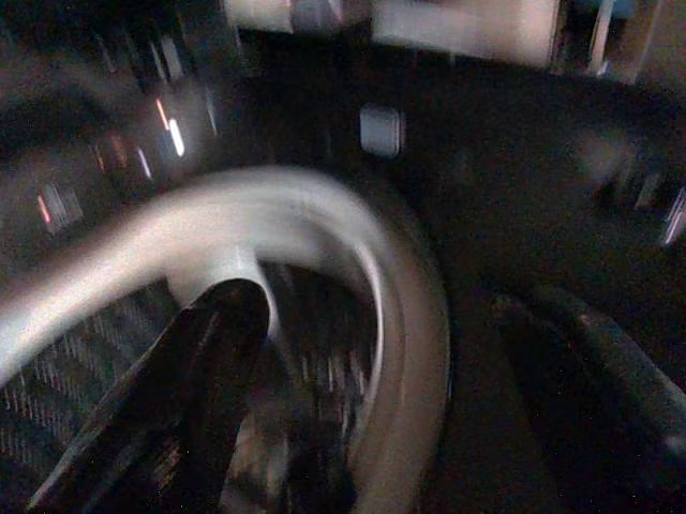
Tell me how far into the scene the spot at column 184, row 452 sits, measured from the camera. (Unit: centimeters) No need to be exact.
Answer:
6 cm.
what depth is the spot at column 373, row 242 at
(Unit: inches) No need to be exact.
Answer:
13 in.
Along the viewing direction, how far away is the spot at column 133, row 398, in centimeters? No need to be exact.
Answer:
6 cm.
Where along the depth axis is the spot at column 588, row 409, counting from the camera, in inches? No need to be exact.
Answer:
3 in.
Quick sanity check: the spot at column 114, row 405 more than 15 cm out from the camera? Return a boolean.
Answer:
False
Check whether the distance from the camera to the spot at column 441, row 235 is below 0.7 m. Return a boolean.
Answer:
True
